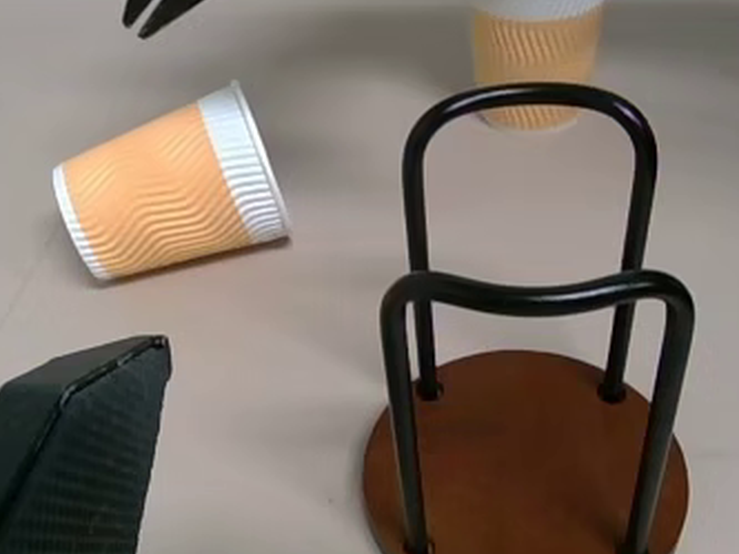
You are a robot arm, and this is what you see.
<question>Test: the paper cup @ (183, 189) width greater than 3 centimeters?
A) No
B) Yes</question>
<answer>B</answer>
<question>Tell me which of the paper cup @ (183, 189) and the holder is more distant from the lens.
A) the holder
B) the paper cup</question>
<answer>B</answer>
